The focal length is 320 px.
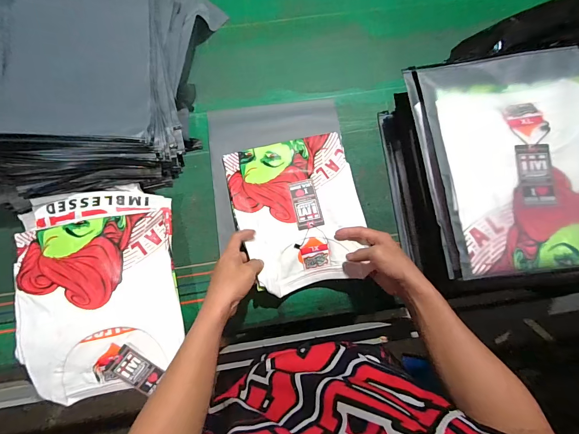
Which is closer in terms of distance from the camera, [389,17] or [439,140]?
[439,140]

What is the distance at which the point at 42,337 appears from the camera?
0.486 metres

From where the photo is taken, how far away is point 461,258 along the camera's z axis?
1.509 ft

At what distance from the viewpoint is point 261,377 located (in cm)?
45.8

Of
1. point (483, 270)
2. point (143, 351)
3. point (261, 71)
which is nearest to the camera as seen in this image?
point (483, 270)

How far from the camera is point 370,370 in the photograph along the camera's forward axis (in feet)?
1.351

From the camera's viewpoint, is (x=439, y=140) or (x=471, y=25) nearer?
(x=439, y=140)

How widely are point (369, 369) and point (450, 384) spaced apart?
11.5cm

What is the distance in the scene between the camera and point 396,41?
2.271ft

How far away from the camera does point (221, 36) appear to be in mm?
679

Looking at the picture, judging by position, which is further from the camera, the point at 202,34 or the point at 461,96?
the point at 202,34

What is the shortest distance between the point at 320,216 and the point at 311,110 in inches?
8.98

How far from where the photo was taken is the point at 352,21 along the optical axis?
0.702 meters

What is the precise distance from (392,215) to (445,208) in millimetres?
135

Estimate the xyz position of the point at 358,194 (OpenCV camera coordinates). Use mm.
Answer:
(129, -43, 610)

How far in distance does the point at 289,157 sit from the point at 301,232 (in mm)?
146

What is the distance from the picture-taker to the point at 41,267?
0.495 m

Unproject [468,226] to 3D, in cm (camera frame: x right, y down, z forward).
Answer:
(25.3, 1.3, 46.0)

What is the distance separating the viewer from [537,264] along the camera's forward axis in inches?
17.41

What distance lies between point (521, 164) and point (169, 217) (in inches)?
22.42

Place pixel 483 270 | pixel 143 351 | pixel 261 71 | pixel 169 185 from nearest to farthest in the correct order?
pixel 483 270 < pixel 143 351 < pixel 169 185 < pixel 261 71

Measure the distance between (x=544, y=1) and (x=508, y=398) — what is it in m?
0.800

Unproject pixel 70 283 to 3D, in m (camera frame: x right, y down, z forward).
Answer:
(-0.333, 0.101, 0.489)
